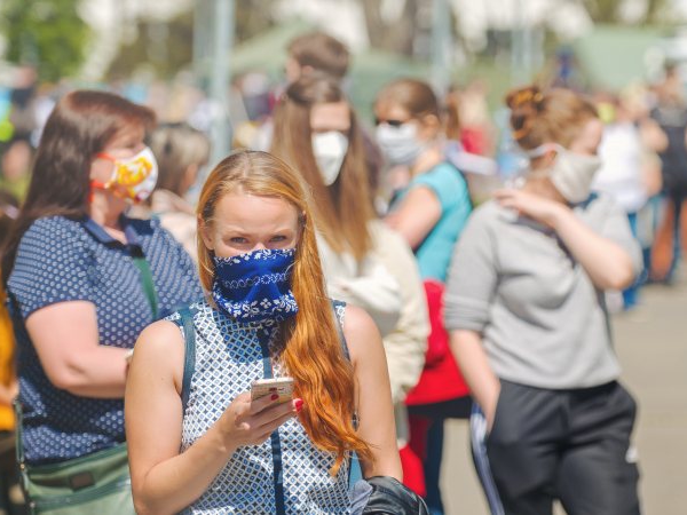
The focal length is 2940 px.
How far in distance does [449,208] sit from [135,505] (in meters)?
5.09

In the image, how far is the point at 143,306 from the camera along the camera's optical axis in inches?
306

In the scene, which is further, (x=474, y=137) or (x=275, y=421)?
(x=474, y=137)

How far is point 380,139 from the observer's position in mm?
11906

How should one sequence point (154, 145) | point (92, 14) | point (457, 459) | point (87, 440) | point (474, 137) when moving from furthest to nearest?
point (92, 14) > point (474, 137) > point (457, 459) > point (154, 145) > point (87, 440)

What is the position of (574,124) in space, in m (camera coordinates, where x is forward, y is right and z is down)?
(9.41, 0.74, -0.43)

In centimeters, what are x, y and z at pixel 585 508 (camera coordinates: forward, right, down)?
(887, 73, 76)

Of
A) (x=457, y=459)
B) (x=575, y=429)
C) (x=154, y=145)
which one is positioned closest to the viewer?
(x=575, y=429)

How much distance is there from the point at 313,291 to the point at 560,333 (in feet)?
9.70

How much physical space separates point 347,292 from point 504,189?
2.50ft

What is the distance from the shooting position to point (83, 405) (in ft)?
25.2

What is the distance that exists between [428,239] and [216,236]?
499cm

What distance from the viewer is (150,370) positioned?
20.0 ft

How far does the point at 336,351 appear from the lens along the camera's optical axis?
6.20 metres

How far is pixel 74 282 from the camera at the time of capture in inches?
302

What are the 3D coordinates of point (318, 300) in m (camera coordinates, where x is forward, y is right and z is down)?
(6.21, -0.05, 0.09)

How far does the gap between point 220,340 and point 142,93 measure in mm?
49323

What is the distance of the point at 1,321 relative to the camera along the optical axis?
11.8 meters

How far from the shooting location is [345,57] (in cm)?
1208

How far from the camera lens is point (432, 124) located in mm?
11773

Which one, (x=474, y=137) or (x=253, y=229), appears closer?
(x=253, y=229)

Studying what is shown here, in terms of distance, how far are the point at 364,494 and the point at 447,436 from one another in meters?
11.1

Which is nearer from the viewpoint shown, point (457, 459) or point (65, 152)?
point (65, 152)
